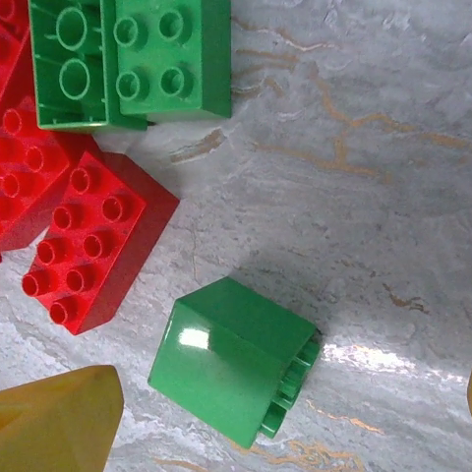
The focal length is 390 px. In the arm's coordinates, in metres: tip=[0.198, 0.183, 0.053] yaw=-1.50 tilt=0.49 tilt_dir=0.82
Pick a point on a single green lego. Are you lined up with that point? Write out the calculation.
Single green lego: pixel (233, 359)
Going straight down, the gripper lands at: (336, 329)
Gap right in the picture ≈ -0.022 m
Gap up in the picture ≈ 0.000 m
Picture right, in the arm's axes = (cos(yaw), sin(yaw)) = (cos(-1.50), sin(-1.50)) = (0.071, -0.997)
Picture up, in the arm's axes = (-sin(yaw), cos(yaw)) = (0.997, 0.071)
Move = gap right * picture right + gap up * picture up = -0.022 * (0.071, -0.997) + 0.000 * (0.997, 0.071) = (-0.002, 0.022) m
Target = tip + move = (0.198, 0.183) + (-0.002, 0.022) = (0.196, 0.205) m
Distance to move = sqrt((-0.002)^2 + 0.022^2) = 0.022 m
Lined up (within 0.02 m)? 0.022 >= 0.02, so no
